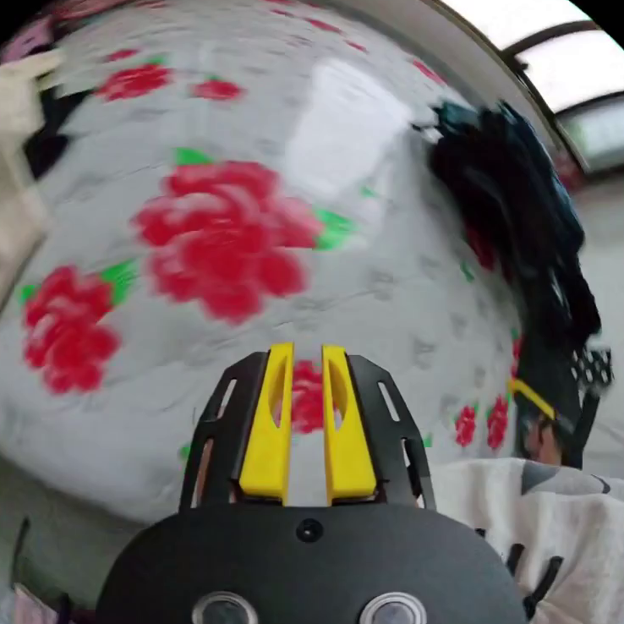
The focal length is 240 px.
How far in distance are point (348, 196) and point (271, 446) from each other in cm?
28.6

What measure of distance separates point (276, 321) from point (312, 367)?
0.171 feet

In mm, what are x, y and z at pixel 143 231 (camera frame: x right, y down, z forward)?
(-149, -77, 177)

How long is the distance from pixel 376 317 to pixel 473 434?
0.271 m

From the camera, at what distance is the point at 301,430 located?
0.196m

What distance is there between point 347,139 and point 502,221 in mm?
338

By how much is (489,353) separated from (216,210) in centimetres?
45.4

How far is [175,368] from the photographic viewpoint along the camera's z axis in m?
0.170

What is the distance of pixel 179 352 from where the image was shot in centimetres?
17.4

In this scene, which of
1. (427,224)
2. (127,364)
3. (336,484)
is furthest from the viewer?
(427,224)

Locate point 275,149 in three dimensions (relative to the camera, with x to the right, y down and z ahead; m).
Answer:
(-0.044, -0.195, 0.248)

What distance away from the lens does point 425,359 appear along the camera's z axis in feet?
0.869

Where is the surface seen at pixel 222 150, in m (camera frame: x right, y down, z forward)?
(-0.097, -0.180, 0.221)

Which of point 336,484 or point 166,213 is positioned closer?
point 336,484

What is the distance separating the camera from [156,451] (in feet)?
0.486

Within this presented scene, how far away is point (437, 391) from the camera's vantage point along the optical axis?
0.872ft

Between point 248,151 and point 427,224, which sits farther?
point 427,224

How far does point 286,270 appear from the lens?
22.4 centimetres

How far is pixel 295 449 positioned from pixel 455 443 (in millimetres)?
246

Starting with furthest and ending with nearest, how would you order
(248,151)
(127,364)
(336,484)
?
(248,151) > (127,364) > (336,484)

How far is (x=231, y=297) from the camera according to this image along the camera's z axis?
0.653 ft

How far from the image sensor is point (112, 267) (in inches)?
6.38

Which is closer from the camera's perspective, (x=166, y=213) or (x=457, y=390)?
(x=166, y=213)
